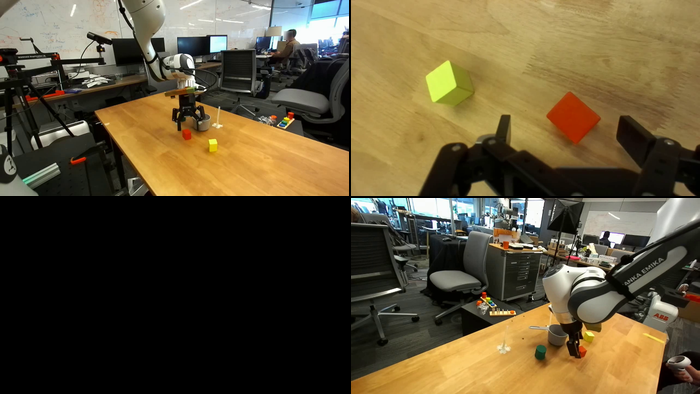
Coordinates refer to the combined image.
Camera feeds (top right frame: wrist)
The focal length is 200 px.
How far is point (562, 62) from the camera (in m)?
0.20
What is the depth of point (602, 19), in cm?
19.3
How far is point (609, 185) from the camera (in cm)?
8.5
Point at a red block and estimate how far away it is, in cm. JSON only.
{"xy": [573, 118], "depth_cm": 15.6}
